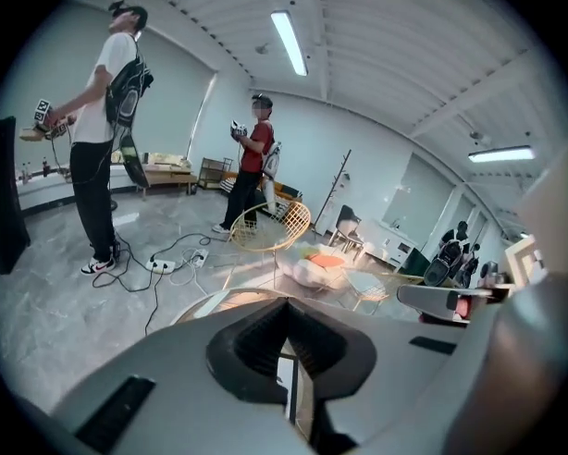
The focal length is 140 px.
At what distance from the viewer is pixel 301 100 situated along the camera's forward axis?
8.269ft

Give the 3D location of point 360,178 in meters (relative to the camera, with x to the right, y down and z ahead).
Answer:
(1.599, -1.017, 2.636)

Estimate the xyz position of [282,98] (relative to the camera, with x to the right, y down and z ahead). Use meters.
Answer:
(-0.027, -3.058, 2.604)

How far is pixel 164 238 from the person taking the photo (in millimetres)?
1173

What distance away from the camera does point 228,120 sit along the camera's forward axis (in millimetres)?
2783

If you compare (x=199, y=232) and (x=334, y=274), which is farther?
(x=199, y=232)

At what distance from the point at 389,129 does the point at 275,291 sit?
3615mm

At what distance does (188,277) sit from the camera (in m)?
0.934

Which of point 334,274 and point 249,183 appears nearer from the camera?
point 334,274

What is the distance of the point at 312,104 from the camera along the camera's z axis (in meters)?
2.484

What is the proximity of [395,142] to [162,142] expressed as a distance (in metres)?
4.600

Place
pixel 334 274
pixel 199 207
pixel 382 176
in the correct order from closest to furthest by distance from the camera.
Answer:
pixel 334 274
pixel 199 207
pixel 382 176

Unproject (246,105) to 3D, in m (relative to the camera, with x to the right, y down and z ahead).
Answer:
(-0.952, -3.116, 2.834)

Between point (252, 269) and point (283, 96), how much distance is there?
3.751 meters

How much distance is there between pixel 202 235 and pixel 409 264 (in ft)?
13.446

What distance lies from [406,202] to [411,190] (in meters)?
0.285

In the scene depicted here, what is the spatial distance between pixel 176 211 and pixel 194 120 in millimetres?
2063

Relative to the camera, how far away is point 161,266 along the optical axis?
2.864ft

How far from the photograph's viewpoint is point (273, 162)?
1.437 metres

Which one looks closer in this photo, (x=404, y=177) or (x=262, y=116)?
(x=262, y=116)

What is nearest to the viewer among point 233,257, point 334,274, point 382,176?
point 334,274

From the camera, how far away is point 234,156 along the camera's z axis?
328.0cm

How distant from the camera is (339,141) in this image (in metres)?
2.563
